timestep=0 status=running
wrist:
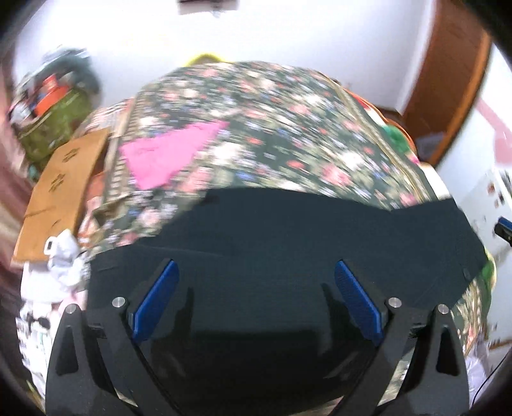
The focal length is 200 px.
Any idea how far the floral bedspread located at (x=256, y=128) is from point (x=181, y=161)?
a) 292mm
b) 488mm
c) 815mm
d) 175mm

d)

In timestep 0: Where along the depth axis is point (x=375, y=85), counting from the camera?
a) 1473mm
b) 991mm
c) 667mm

a)

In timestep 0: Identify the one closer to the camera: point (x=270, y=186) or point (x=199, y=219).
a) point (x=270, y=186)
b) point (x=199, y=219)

b)

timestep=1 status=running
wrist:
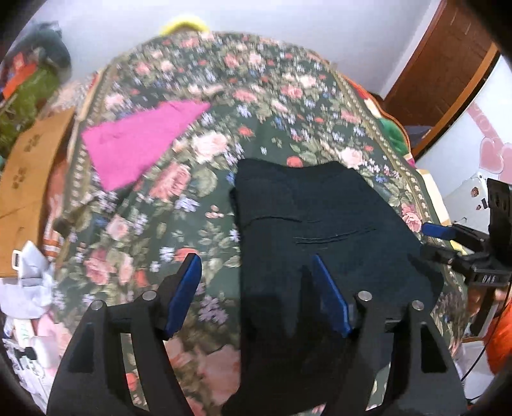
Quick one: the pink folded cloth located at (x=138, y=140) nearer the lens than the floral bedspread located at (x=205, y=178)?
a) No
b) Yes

a)

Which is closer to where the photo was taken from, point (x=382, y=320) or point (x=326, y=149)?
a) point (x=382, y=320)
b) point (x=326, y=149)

a)

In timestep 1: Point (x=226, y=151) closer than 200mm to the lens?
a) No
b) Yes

a)

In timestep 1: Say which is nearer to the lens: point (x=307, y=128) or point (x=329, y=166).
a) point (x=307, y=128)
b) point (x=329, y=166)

b)

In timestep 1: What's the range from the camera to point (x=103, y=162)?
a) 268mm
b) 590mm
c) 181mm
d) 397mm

a)

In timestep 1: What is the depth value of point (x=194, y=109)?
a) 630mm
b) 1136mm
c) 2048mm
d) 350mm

d)

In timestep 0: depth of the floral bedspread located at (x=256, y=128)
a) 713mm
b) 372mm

b)

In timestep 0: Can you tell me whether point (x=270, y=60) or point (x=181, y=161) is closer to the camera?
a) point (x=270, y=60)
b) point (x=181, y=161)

b)

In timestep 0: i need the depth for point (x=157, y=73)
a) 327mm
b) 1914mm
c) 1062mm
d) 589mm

c)

